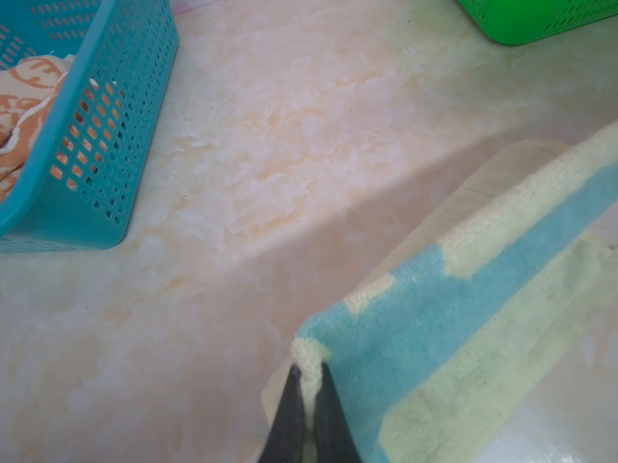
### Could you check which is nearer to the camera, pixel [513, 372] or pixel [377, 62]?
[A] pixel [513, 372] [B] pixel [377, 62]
A

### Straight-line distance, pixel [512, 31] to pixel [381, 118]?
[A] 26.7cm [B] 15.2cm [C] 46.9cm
B

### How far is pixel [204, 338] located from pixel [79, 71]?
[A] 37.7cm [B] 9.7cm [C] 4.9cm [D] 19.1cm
D

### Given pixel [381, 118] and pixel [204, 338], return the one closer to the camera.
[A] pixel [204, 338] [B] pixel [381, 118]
A

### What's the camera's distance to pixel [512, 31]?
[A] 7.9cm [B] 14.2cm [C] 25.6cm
C

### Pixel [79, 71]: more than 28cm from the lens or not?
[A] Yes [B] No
B

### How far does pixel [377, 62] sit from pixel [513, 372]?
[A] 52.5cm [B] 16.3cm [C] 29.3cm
C

